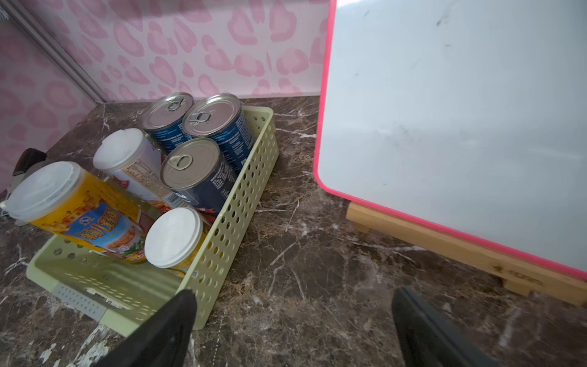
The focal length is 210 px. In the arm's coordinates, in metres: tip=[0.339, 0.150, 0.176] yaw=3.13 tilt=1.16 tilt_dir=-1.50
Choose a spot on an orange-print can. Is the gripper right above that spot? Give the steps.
Orange-print can: pixel (64, 200)
Spot straight below the gripper: (320, 337)
Error right in the image ≈ -0.236 m
Error up in the image ≈ 0.095 m
Image right, in the arm's axes = (cos(yaw), sin(yaw)) = (cos(3.13), sin(3.13)) = (-1.000, 0.012)
Image up, in the arm's axes = (-sin(yaw), cos(yaw)) = (-0.012, -1.000)
Move = error right × image right + error up × image up = -0.236 × (-1.000, 0.012) + 0.095 × (-0.012, -1.000) = (0.235, -0.098) m
Goal = tip + move = (0.339, 0.150) + (0.235, -0.098) = (0.574, 0.052) m
Distance to move = √(0.235² + (-0.098)²) = 0.255 m
Lined up (within 0.02 m)? 0.255 ≥ 0.02, so no
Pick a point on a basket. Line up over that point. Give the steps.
Basket: pixel (117, 283)
Spot straight below the gripper: (320, 337)
Error right in the image ≈ -0.286 m
Error up in the image ≈ 0.061 m
Image right, in the arm's axes = (cos(yaw), sin(yaw)) = (cos(3.13), sin(3.13)) = (-1.000, 0.012)
Image up, in the arm's axes = (-sin(yaw), cos(yaw)) = (-0.012, -1.000)
Move = error right × image right + error up × image up = -0.286 × (-1.000, 0.012) + 0.061 × (-0.012, -1.000) = (0.285, -0.064) m
Goal = tip + move = (0.339, 0.150) + (0.285, -0.064) = (0.624, 0.086) m
Distance to move = √(0.285² + (-0.064)²) = 0.292 m
Already lined up (within 0.02 m)? 0.292 ≥ 0.02, so no
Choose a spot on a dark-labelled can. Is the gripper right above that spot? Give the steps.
Dark-labelled can: pixel (215, 119)
Spot straight below the gripper: (320, 337)
Error right in the image ≈ -0.117 m
Error up in the image ≈ 0.225 m
Image right, in the arm's axes = (cos(yaw), sin(yaw)) = (cos(3.13), sin(3.13)) = (-1.000, 0.012)
Image up, in the arm's axes = (-sin(yaw), cos(yaw)) = (-0.012, -1.000)
Move = error right × image right + error up × image up = -0.117 × (-1.000, 0.012) + 0.225 × (-0.012, -1.000) = (0.114, -0.226) m
Goal = tip + move = (0.339, 0.150) + (0.114, -0.226) = (0.453, -0.076) m
Distance to move = √(0.114² + (-0.226)²) = 0.253 m
Lined up (within 0.02 m)? 0.253 ≥ 0.02, so no
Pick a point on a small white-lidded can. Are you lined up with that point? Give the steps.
Small white-lidded can: pixel (176, 236)
Spot straight below the gripper: (320, 337)
Error right in the image ≈ -0.148 m
Error up in the image ≈ 0.082 m
Image right, in the arm's axes = (cos(yaw), sin(yaw)) = (cos(3.13), sin(3.13)) = (-1.000, 0.012)
Image up, in the arm's axes = (-sin(yaw), cos(yaw)) = (-0.012, -1.000)
Move = error right × image right + error up × image up = -0.148 × (-1.000, 0.012) + 0.082 × (-0.012, -1.000) = (0.147, -0.084) m
Goal = tip + move = (0.339, 0.150) + (0.147, -0.084) = (0.486, 0.066) m
Distance to move = √(0.147² + (-0.084)²) = 0.169 m
Lined up (within 0.02 m)? 0.169 ≥ 0.02, so no
